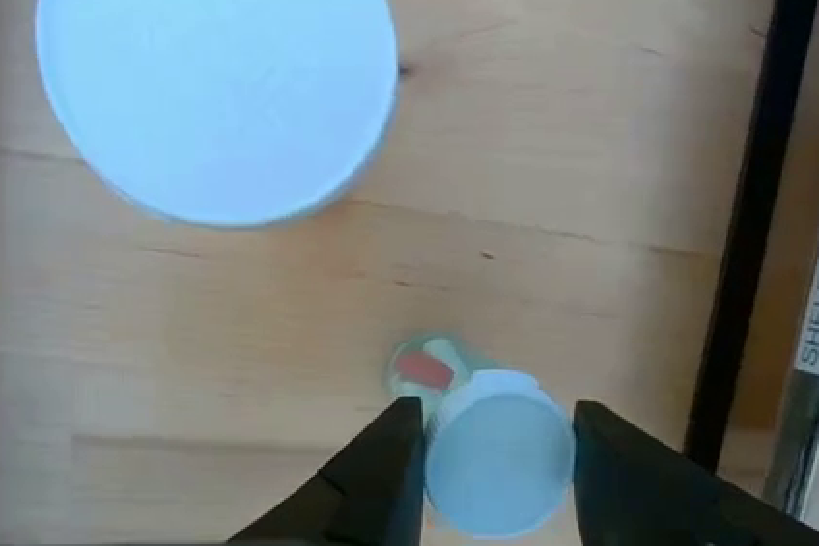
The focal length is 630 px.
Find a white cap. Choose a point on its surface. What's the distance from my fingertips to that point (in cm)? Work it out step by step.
Where the fingertips would meet: pixel (506, 435), depth ≈ 11.0 cm
White cap: pixel (221, 72), depth ≈ 8.0 cm
Forward = object depth - fingertip depth = 8.0 - 11.0 = -3.0 cm
Right of the fingertips ≈ -3.9 cm
Down from the fingertips ≈ -5.2 cm
Straight-line distance = √(forward² + right² + down²) = √((-3.0)² + (-3.9)² + (-5.2)²) = 7.2 cm
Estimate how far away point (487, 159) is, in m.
0.154
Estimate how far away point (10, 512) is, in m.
0.153
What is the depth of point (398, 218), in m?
0.153
